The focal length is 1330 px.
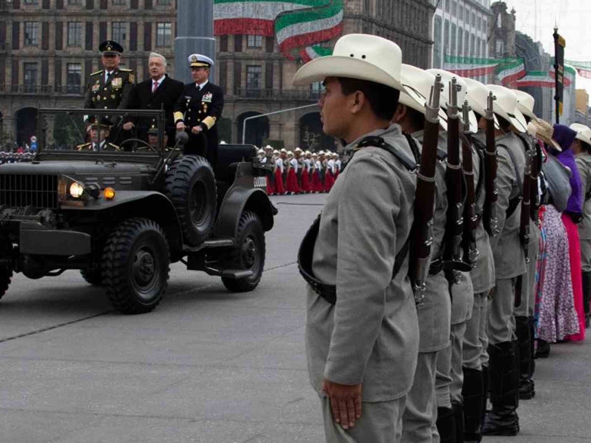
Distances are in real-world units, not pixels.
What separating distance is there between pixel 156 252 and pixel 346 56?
8.04 metres

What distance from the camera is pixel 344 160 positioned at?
4729 mm

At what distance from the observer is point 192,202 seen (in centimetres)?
1303

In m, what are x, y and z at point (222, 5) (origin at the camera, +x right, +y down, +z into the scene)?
(-1.71, -5.04, 31.10)

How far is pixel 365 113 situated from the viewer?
4.33 metres

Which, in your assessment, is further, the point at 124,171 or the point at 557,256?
the point at 124,171

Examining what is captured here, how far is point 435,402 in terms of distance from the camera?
4953 millimetres

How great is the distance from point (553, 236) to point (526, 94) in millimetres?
1184

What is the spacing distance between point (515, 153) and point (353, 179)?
147 inches

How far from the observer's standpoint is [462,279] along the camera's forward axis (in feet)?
18.9

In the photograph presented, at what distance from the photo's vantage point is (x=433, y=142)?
14.2ft

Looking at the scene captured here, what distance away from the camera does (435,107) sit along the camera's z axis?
4456 mm

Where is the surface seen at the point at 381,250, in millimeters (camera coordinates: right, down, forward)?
(261, 87, 4055)

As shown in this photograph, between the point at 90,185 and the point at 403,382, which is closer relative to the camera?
the point at 403,382

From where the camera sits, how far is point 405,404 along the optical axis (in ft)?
14.1

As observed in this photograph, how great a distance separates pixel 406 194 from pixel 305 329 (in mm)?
544

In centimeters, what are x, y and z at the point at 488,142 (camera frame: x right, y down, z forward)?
(96, -39, 665)

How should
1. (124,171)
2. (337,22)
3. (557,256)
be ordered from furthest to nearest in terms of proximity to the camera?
1. (337,22)
2. (124,171)
3. (557,256)

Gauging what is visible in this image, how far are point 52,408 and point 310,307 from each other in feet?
12.7

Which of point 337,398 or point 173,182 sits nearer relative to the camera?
point 337,398

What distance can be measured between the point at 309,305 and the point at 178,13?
1638 centimetres

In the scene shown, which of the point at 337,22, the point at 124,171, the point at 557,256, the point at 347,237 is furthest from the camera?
the point at 337,22

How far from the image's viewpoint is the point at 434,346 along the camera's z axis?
15.5ft
